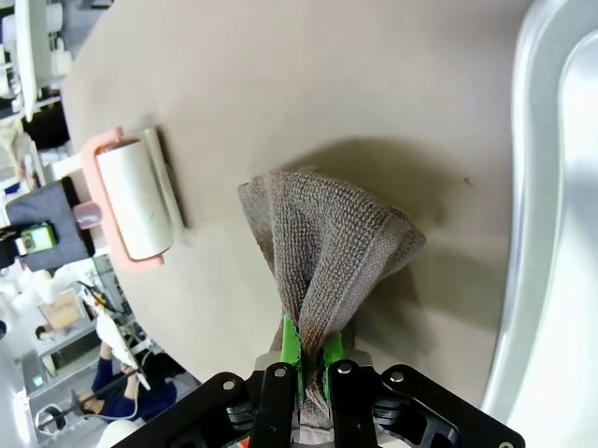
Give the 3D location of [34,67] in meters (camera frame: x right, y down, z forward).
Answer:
(-1.023, -0.630, 0.914)

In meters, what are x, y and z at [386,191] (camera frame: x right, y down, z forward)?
(0.041, -0.019, 0.158)

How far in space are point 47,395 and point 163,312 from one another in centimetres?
547.4

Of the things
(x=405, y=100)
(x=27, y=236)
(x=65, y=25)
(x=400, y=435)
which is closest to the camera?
(x=400, y=435)

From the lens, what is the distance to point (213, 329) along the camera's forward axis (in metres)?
0.39

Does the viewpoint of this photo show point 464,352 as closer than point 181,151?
Yes

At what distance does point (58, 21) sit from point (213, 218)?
13.663 feet

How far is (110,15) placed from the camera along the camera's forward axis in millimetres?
284

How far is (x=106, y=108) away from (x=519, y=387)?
48.9 cm

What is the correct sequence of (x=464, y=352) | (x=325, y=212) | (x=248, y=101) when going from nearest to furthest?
(x=325, y=212) → (x=464, y=352) → (x=248, y=101)

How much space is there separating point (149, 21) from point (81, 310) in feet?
9.79

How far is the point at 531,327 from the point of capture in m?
0.11

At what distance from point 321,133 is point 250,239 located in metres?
0.11

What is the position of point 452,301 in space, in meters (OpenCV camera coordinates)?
(0.076, 0.035, 0.155)

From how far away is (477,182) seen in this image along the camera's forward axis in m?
0.12

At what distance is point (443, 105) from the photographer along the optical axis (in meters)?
0.12

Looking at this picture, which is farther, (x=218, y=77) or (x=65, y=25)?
(x=65, y=25)

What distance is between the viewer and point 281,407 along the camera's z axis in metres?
0.08

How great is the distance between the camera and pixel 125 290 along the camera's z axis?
0.70 meters

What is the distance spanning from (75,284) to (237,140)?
108.60 inches

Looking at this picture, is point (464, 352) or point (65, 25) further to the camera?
point (65, 25)

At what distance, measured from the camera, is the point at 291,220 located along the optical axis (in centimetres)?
12.0

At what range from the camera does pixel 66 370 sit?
434.0 centimetres
